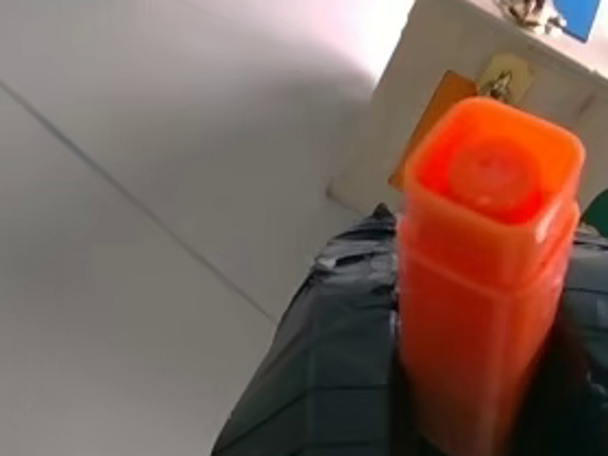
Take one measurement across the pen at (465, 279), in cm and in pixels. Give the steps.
True size ≈ 1.3 cm
Opposite edges: (400, 263), (559, 302)
Apparent size = sqrt((559 - 400)^2 + (302 - 263)^2) = 164 px
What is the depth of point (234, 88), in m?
0.451
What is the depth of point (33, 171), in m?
0.355
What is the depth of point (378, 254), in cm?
8.1
